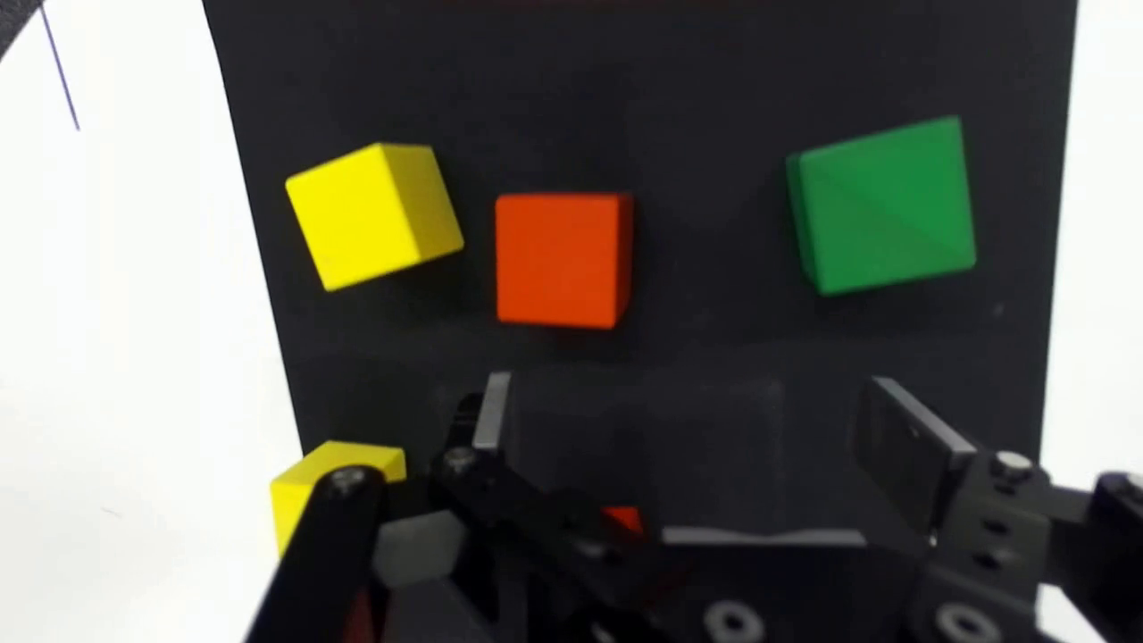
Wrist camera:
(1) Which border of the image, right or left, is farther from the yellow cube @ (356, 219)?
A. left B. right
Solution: B.
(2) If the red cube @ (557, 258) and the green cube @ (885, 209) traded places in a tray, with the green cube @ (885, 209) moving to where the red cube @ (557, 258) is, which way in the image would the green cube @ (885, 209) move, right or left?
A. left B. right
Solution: A.
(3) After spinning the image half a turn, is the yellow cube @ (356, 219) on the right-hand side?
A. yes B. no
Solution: A.
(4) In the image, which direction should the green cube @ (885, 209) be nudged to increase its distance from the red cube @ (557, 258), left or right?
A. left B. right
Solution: B.
